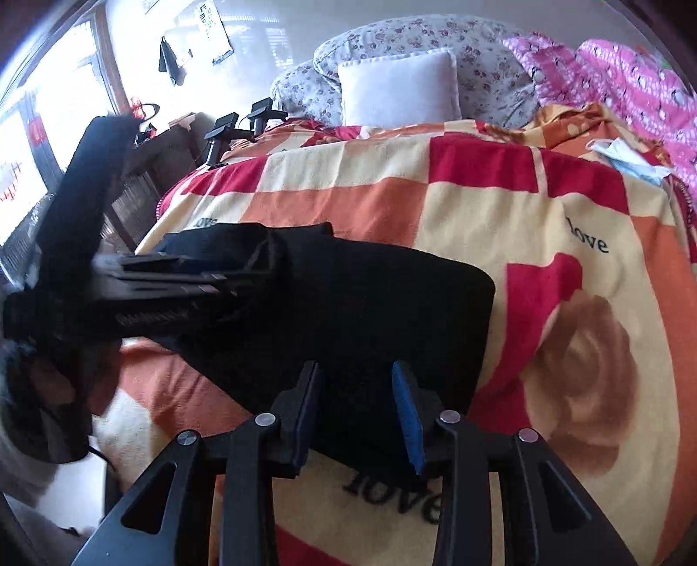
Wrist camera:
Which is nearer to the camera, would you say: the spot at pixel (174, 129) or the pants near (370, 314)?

The pants near (370, 314)

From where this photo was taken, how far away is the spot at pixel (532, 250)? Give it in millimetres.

184 millimetres

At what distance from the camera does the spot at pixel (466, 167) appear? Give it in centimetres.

24.2 centimetres

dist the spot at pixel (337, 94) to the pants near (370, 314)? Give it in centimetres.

97.1 centimetres

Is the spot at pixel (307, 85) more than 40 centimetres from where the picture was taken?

Yes

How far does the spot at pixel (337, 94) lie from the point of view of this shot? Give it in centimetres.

76.1 centimetres

